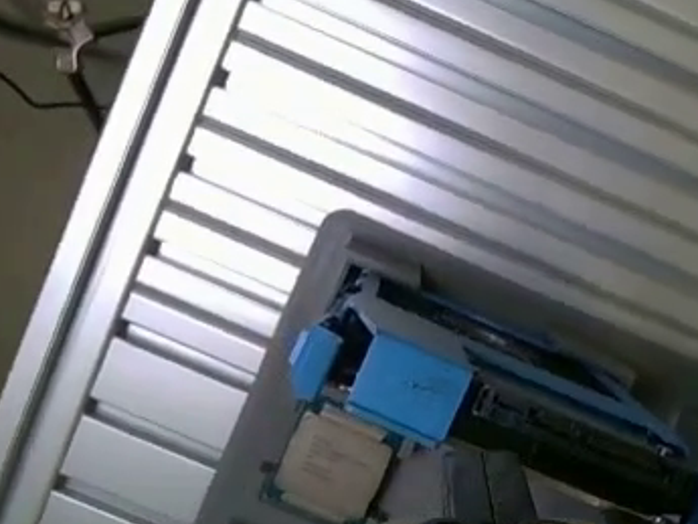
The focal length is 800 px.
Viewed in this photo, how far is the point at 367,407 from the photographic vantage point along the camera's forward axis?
194 mm

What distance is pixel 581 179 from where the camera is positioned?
0.342 metres

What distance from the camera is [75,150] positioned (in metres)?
1.224

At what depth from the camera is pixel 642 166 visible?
0.339m

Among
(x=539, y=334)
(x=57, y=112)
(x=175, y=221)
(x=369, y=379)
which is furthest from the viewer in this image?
(x=57, y=112)

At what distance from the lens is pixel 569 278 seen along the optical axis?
13.67 inches

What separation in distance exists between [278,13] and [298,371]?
207 mm

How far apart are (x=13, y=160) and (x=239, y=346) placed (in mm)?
1003

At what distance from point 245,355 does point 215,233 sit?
5.6 centimetres

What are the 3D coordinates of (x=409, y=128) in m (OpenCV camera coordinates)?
(0.027, -0.058, 0.346)

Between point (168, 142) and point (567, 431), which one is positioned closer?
point (567, 431)

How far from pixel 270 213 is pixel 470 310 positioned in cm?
9.8

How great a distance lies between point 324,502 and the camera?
0.346 metres

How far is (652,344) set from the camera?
346 millimetres

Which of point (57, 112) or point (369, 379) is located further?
point (57, 112)

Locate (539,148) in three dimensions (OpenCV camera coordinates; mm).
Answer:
(83, -50, 342)

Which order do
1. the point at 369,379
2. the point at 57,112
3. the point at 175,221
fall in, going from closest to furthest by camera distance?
the point at 369,379 < the point at 175,221 < the point at 57,112

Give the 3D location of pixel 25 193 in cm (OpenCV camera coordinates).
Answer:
(-48.4, -10.4, 124.0)

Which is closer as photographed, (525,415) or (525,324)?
(525,415)

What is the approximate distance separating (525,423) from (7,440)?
27.1 cm

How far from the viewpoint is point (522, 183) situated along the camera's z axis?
0.344 metres

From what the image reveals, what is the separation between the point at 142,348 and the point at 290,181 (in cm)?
10.2

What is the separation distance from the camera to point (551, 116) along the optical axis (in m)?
0.340
